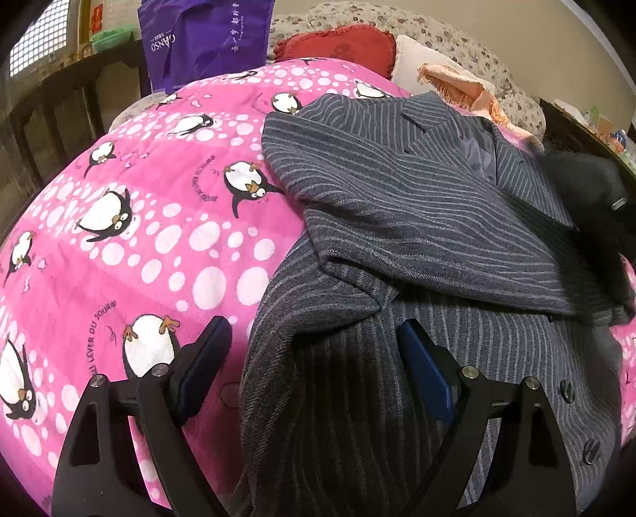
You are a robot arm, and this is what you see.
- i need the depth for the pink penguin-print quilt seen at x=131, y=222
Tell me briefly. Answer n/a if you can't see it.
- 13.1 centimeters or so.
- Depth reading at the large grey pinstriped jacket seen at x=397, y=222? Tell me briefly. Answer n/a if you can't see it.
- Estimated at 12.1 centimeters.
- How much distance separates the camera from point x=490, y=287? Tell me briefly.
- Estimated at 10.6 centimeters.
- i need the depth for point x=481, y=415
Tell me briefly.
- Estimated at 4.8 centimeters.
